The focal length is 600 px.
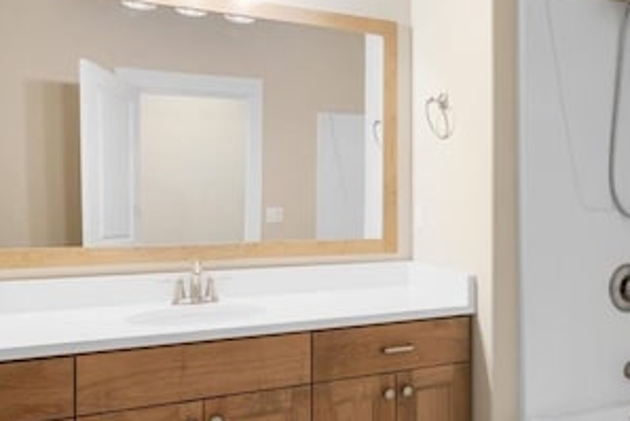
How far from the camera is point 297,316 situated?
1.91 meters

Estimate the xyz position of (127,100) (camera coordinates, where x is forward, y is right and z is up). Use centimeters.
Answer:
(230, -61, 38)

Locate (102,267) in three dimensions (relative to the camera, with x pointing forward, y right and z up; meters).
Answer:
(2.27, -0.69, -0.20)

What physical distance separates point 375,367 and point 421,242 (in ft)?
2.22

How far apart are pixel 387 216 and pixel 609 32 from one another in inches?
43.9

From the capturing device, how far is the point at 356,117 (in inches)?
98.2

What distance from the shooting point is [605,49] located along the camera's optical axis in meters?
1.94

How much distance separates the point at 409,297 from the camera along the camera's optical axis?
223cm

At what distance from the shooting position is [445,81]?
222 cm

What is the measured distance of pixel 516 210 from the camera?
1901 millimetres

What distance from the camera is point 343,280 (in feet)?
8.00

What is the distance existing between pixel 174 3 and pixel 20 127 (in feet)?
2.16

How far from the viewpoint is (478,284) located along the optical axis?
6.47 feet

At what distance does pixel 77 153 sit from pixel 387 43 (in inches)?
47.9

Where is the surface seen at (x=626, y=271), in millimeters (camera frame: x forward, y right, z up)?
(1948, 1108, -220)

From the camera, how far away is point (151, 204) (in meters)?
2.31

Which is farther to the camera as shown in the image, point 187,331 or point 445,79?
point 445,79

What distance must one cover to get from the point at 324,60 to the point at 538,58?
900 millimetres

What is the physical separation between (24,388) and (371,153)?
55.8 inches

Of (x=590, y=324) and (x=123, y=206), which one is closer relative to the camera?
(x=590, y=324)
